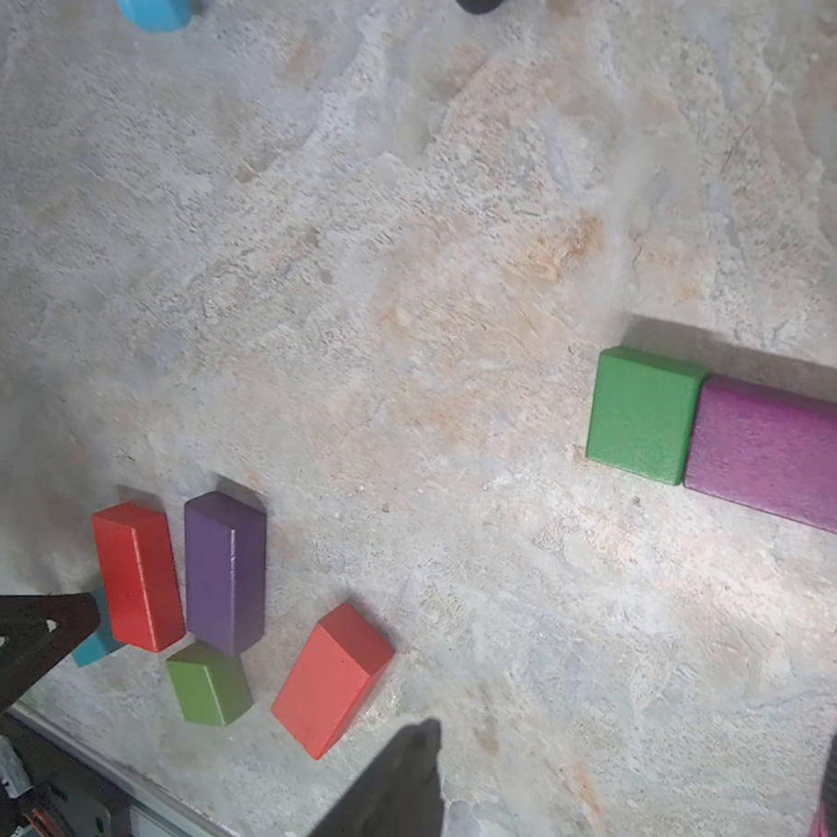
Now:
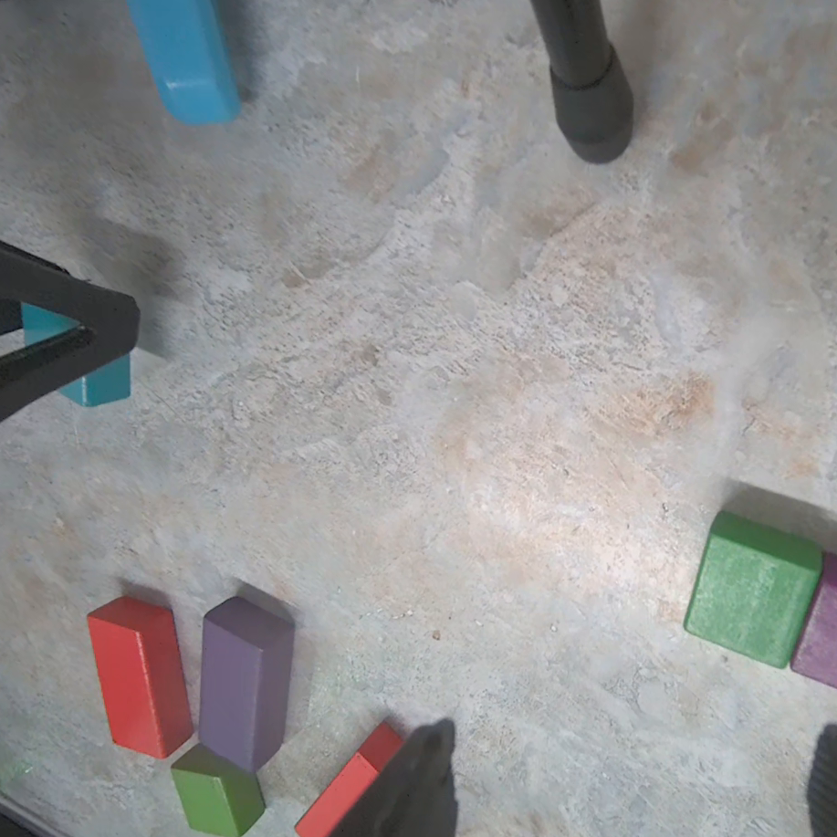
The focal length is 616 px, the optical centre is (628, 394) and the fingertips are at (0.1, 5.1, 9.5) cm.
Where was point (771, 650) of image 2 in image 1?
[664, 467]
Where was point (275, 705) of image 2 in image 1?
[252, 592]
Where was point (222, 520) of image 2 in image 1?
[201, 418]
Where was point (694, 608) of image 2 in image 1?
[593, 438]
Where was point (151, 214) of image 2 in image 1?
[129, 133]
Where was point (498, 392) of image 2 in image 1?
[420, 256]
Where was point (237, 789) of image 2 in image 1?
[222, 675]
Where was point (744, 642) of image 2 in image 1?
[638, 463]
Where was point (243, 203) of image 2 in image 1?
[201, 109]
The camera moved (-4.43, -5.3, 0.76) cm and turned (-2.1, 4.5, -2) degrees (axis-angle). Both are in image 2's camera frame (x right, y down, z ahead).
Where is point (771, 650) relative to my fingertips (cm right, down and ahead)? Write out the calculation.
In image 1: (664, 467)
Lens distortion: small
Corrected for the turn = (664, 467) rotated by (2.1, -4.5, 2) degrees = (613, 444)
Shift in y = 444 − 650 = -206 px
Pixels from centre = 444 − 394 = 50 px
Depth = (focal length × move down − pixels from centre × move ahead) ÷ shift = (616 × (-5.3) − 50 × 0.76) ÷ (-206) = (-3264.8 − 38) ÷ (-206) = -3302.8 ÷ (-206) = 16.0 cm
Right of the camera ≈ 3.7 cm
Down from the camera ≈ 6.2 cm
Offset = (right, down, depth) − fingertips = (3.7, 6.2, 16.0) − (0.1, 5.1, 9.5) = (3.6, 1.1, 6.5) cm
Is that point where the fingertips would close? no
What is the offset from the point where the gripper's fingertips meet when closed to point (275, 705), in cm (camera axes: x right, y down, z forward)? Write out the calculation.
In image 1: (252, 592)
Lens distortion: small
Corrected for the turn = (252, 592) rotated by (2.1, -4.5, 2) degrees = (180, 563)
Shift in y = 563 − 705 = -142 px
Pixels from centre = 563 − 394 = 169 px
Depth = (focal length × move down − pixels from centre × move ahead) ÷ shift = (616 × (-5.3) − 169 × 0.76) ÷ (-142) = (-3264.8 − 128.44) ÷ (-142) = -3393.24 ÷ (-142) = 23.9 cm
Right of the camera ≈ -13.7 cm
Down from the camera ≈ 11.2 cm
Offset = (right, down, depth) − fingertips = (-13.7, 11.2, 23.9) − (0.1, 5.1, 9.5) = (-13.8, 6.1, 14.4) cm
Is that point where the fingertips would close? no
